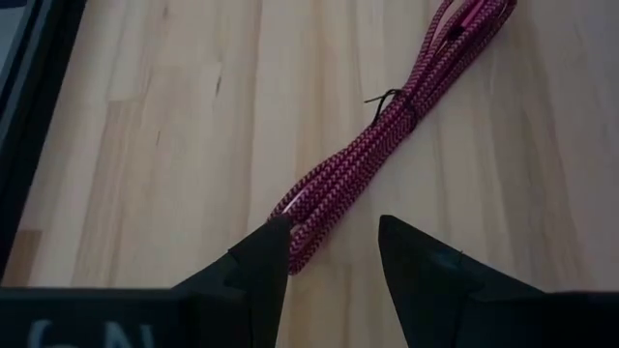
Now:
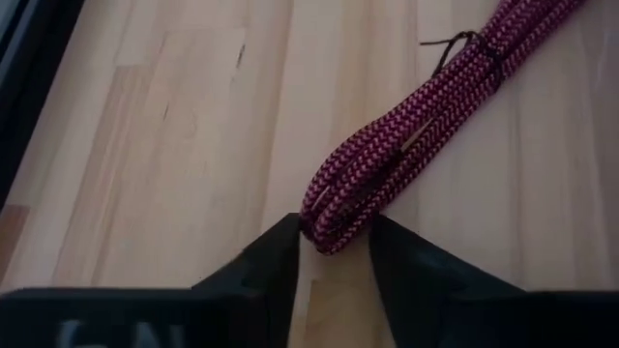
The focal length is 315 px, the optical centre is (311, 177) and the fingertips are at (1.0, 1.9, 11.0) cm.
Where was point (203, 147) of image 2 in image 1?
[193, 164]
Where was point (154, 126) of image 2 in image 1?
[148, 151]
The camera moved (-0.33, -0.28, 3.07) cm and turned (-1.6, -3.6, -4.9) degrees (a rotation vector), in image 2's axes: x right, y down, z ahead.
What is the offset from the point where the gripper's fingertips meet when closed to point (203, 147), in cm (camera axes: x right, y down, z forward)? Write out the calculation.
Match in image 1: (193, 164)
Lens distortion: small
Corrected for the turn = (193, 164) rotated by (1.6, 3.6, 4.9) degrees = (217, 147)
Disparity in x = 217 - 203 = 14 px
Pixels from centre = 217 - 311 = -94 px
Depth = (focal length × move right - pixels from centre × move ahead) / disparity = (315 × (-0.33) - (-94) × 3.07) / 14 = (-103.95 - (-288.58)) / 14 = 184.63 / 14 = 13.2 cm
Right of the camera = (x - centre x) × depth / focal length = (203 - 311) × 13.2 / 315 = -4.5 cm
Down from the camera = (y - centre y) × depth / focal length = (147 - 177) × 13.2 / 315 = -1.3 cm
Offset = (right, down, depth) - fingertips = (-4.5, -1.3, 13.2) - (1.0, 1.9, 11.0) = (-5.5, -3.2, 2.2) cm
Between the fingers? no
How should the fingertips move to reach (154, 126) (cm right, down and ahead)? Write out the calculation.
Match in image 1: (148, 151)
Lens distortion: small
Corrected for the turn = (148, 151) rotated by (1.6, 3.6, 4.9) degrees = (175, 130)
Disparity in x = 175 - 154 = 21 px
Pixels from centre = 175 - 311 = -136 px
Depth = (focal length × move right - pixels from centre × move ahead) / disparity = (315 × (-0.33) - (-136) × 3.07) / 21 = (-103.95 - (-417.52)) / 21 = 313.57 / 21 = 14.9 cm
Right of the camera = (x - centre x) × depth / focal length = (154 - 311) × 14.9 / 315 = -7.4 cm
Down from the camera = (y - centre y) × depth / focal length = (126 - 177) × 14.9 / 315 = -2.4 cm
Offset = (right, down, depth) - fingertips = (-7.4, -2.4, 14.9) - (1.0, 1.9, 11.0) = (-8.4, -4.3, 3.9) cm
Between the fingers? no
